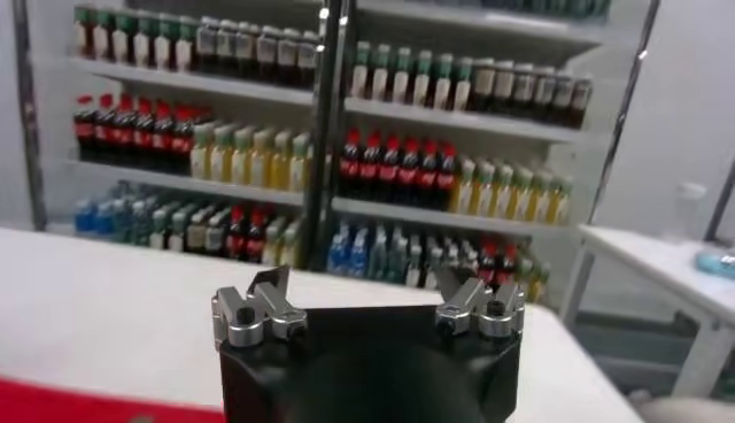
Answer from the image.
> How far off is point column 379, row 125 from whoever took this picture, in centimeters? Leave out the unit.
160.4
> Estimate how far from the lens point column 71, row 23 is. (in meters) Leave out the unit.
1.317
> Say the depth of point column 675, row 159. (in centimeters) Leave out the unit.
191.1
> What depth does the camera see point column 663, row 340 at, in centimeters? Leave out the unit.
215.4
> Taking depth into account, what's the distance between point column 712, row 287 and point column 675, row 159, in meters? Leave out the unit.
1.385
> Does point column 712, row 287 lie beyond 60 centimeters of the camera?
Yes
